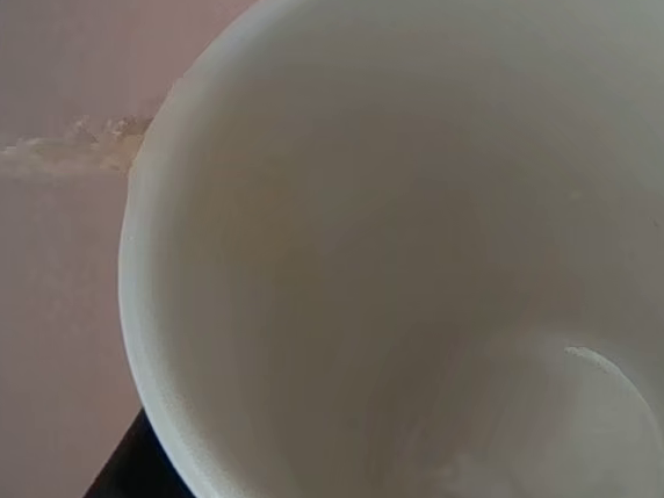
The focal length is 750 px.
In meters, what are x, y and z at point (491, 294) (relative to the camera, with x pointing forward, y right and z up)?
(0.127, 0.028, -0.008)

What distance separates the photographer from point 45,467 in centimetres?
45.6

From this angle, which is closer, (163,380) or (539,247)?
(163,380)

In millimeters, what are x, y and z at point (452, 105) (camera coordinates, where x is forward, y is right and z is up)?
(95, 16, 18)

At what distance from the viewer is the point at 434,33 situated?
0.279ft

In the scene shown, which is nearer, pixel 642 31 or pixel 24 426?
pixel 642 31

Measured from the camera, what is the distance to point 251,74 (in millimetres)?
78

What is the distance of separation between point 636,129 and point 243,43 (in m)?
0.05

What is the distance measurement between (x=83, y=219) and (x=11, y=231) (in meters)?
0.04

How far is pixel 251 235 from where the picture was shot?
0.290ft

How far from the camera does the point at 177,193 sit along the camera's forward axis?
2.83 inches

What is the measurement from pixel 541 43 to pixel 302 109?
0.03 meters

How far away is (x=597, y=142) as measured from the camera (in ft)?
0.32

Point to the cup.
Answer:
(564,275)

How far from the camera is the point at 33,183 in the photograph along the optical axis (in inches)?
13.55

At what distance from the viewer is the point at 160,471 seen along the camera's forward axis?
83 mm

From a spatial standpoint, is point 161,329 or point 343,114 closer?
point 161,329

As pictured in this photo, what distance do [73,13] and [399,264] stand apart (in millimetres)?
222
